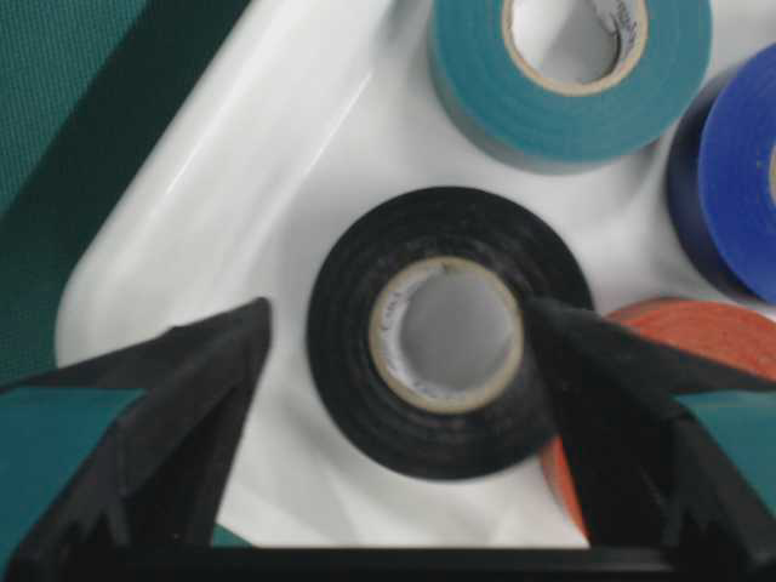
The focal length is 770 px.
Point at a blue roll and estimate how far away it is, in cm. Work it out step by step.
Location: (723, 160)
Endpoints: (722, 75), (722, 290)
Apparent size = 290 − 75 = 215 px
Physical size ≈ 5.6 cm
Depth = focal length × physical size ÷ apparent size = 770 × 5.6 ÷ 215 = 20.1 cm
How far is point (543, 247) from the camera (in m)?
0.181
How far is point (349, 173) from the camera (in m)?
0.206
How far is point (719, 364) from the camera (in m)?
0.110
